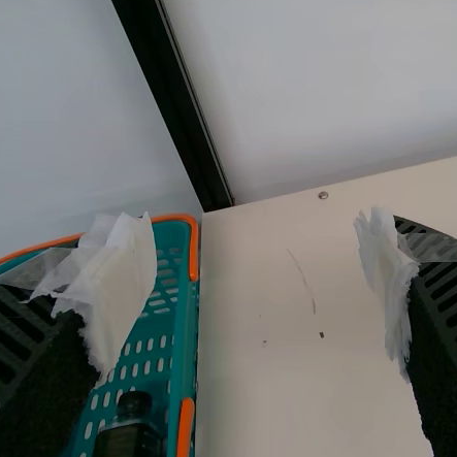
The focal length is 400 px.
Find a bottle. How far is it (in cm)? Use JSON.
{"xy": [126, 448], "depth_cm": 33.1}
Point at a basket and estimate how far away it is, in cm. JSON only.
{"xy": [156, 365], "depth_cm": 43.6}
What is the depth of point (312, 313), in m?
0.430
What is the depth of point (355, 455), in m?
0.331
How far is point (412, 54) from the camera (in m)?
0.505
